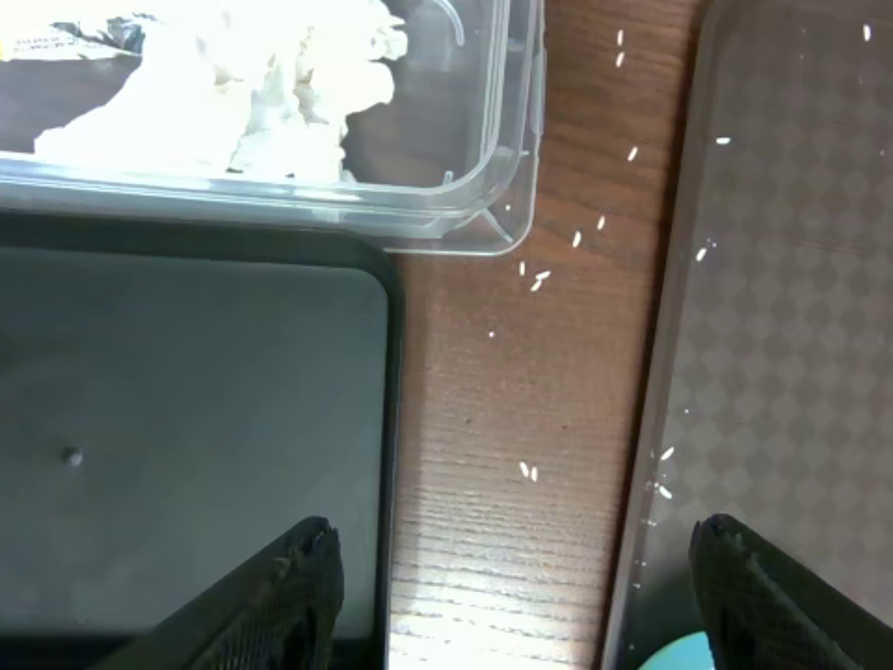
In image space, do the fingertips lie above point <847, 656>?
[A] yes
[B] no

A

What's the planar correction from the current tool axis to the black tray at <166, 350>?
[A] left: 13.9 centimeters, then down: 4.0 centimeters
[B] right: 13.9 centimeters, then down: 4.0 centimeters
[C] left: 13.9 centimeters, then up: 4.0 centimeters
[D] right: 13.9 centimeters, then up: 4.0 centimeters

A

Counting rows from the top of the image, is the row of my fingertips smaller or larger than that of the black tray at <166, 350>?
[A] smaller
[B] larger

B

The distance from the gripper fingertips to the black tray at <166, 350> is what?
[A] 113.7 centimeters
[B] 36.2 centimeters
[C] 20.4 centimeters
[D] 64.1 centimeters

C

